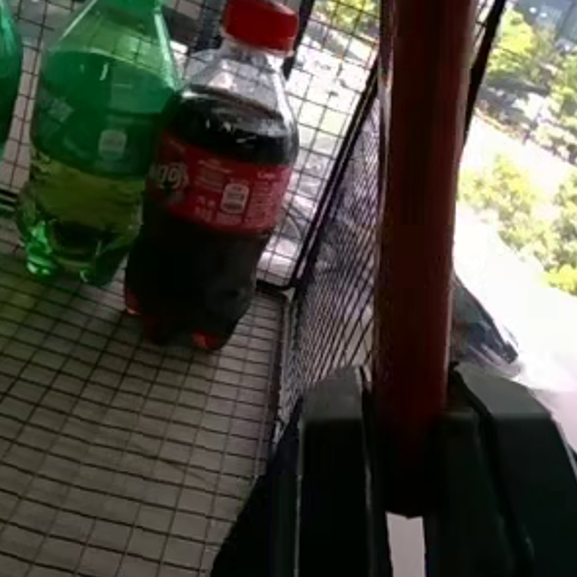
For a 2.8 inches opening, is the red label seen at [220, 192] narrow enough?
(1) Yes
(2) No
(1) Yes
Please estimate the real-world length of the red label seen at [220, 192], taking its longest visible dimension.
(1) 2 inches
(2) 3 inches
(1) 2 inches
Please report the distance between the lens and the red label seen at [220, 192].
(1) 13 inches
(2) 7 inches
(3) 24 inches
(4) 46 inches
(1) 13 inches
